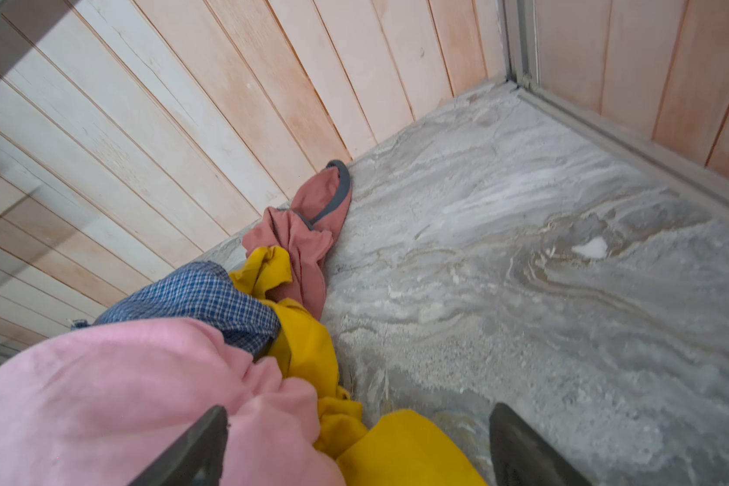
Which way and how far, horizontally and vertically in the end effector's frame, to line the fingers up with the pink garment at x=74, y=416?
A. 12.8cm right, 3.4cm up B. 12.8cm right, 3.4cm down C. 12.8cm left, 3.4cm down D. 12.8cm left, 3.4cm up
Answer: C
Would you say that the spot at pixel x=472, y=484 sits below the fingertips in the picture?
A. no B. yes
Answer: B
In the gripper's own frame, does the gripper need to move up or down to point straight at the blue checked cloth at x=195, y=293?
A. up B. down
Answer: B
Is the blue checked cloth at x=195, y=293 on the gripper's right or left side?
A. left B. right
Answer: A
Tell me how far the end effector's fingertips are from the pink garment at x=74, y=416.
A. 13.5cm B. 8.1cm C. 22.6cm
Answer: A
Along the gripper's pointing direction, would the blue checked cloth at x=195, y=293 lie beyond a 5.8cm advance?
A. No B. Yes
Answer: B
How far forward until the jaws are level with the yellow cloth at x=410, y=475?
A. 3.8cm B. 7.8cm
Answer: A
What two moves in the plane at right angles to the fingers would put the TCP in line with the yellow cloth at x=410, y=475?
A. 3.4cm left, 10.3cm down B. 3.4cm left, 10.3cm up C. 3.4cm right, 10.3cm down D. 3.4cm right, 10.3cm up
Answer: C
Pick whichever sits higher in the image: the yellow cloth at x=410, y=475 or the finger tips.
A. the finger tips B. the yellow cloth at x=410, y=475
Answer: A
